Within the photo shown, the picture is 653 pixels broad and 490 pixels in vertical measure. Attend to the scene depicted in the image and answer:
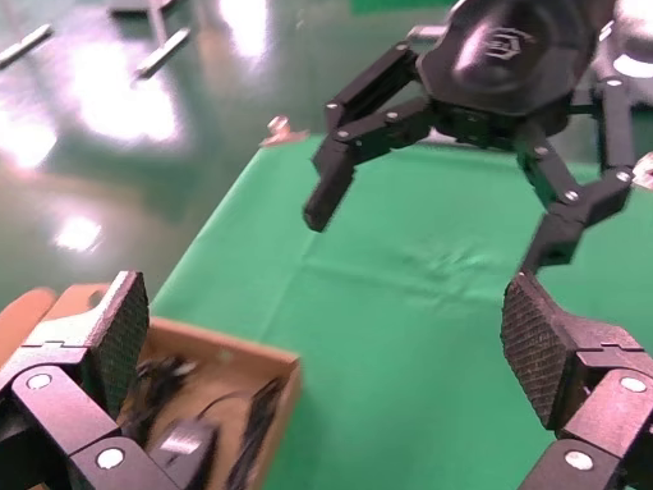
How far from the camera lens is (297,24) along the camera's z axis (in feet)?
10.281

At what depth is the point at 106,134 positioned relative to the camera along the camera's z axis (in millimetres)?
2374

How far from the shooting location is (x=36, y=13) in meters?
3.515

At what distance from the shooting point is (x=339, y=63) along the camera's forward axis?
108.36 inches

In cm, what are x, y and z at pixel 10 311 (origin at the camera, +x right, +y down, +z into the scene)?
(-38.1, 8.0, 64.4)

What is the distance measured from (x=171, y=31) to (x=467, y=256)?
117.72 inches

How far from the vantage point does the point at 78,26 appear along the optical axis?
3318mm

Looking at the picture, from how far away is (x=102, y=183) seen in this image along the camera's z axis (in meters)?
2.118

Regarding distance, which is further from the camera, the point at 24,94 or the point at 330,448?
the point at 24,94

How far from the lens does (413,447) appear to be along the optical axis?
1.675 feet

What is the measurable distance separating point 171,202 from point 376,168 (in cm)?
136.1

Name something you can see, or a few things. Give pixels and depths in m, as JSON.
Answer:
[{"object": "box", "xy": [258, 363], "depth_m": 0.538}]

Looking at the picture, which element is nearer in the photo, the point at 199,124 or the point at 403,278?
the point at 403,278

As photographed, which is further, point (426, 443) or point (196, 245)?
point (196, 245)

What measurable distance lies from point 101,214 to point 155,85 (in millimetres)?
987

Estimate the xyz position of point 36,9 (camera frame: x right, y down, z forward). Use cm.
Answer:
(-191.1, -155.0, 356.8)

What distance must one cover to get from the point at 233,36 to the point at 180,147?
1089 mm

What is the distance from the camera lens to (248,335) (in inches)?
24.01
